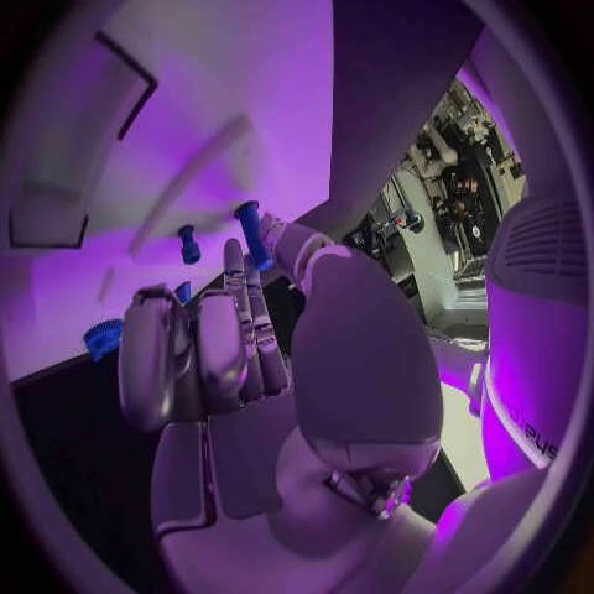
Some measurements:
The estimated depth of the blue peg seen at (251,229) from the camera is 11.9 centimeters.
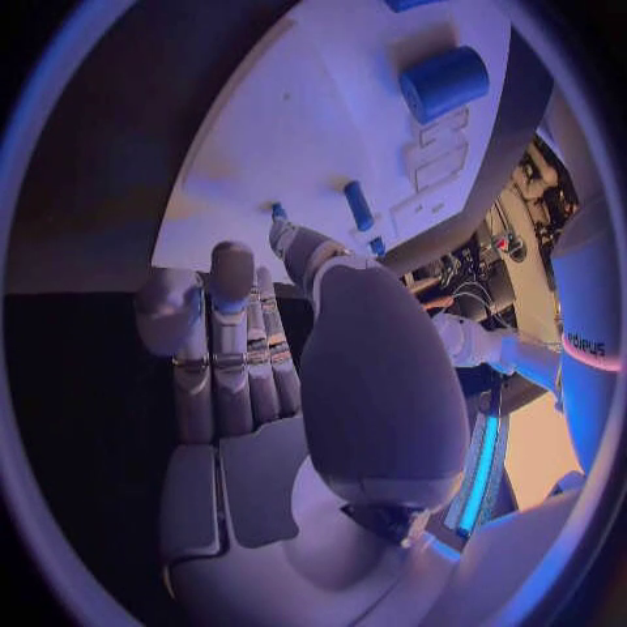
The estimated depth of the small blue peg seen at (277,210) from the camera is 15.1 centimeters.
